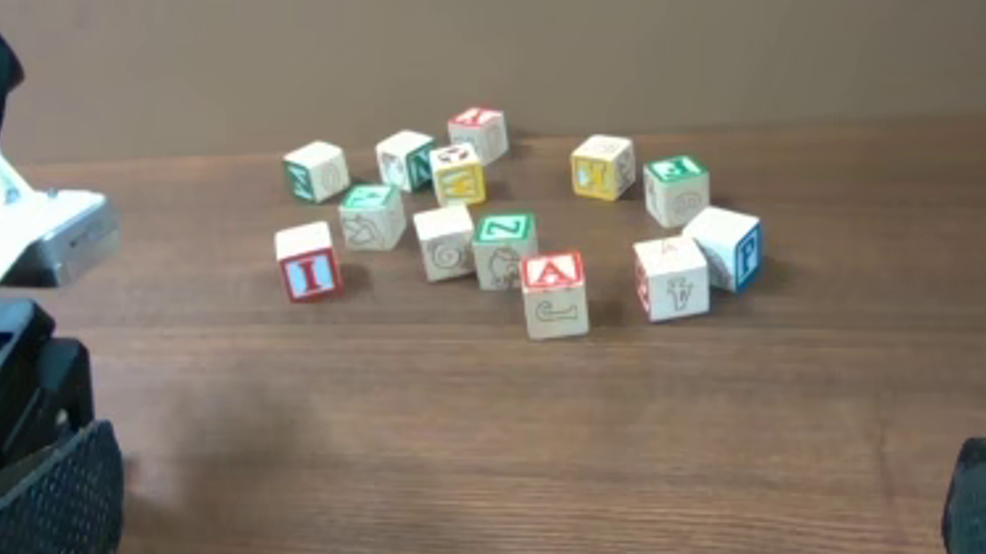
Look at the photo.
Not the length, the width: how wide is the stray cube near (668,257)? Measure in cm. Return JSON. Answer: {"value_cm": 3.4}
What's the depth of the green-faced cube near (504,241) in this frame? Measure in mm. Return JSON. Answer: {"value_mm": 457}
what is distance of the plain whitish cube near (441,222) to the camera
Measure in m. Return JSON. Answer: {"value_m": 0.480}
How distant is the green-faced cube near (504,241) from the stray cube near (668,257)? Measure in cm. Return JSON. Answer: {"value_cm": 8.9}
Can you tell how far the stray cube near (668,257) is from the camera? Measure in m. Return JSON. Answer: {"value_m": 0.422}
